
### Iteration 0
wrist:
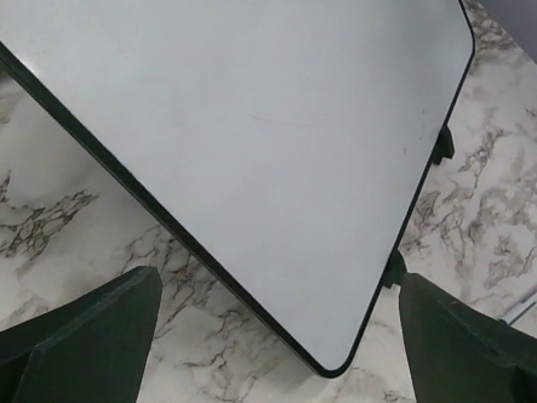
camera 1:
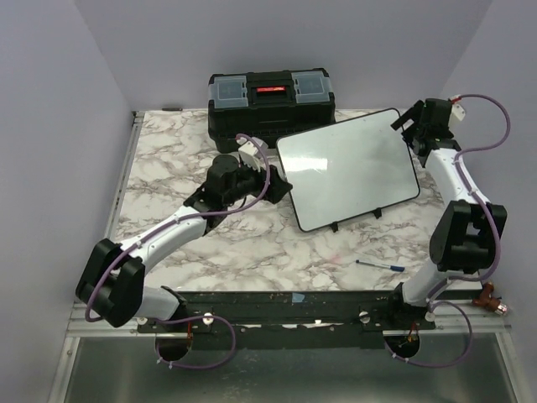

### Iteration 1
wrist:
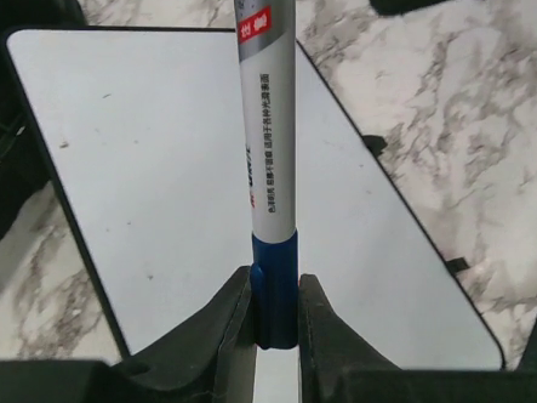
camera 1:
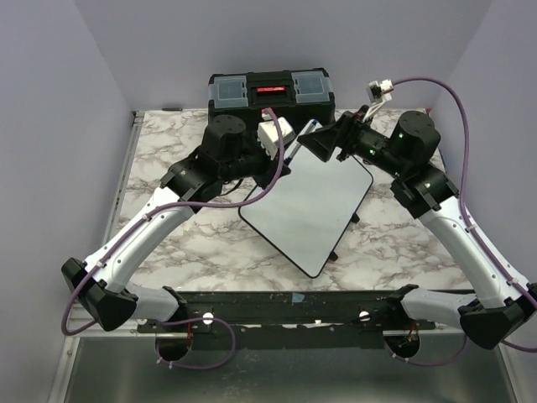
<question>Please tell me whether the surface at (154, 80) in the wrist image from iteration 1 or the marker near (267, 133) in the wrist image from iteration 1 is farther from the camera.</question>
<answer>The surface at (154, 80) in the wrist image from iteration 1</answer>
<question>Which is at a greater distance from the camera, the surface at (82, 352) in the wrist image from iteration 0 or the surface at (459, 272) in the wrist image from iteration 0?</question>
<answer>The surface at (459, 272) in the wrist image from iteration 0</answer>
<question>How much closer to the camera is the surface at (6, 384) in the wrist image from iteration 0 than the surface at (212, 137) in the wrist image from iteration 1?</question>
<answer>33.0 cm</answer>
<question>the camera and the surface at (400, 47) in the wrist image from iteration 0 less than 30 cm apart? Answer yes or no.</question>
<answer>No</answer>
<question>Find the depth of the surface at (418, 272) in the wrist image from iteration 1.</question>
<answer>42.4 cm</answer>
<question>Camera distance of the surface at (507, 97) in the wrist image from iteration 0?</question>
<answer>55.8 cm</answer>
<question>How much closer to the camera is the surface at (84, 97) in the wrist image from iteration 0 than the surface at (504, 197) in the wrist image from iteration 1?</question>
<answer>28.7 cm</answer>
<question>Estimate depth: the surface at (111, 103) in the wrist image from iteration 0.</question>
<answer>21.4 cm</answer>
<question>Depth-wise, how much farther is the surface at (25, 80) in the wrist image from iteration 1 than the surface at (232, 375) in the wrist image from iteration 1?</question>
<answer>26.9 cm</answer>
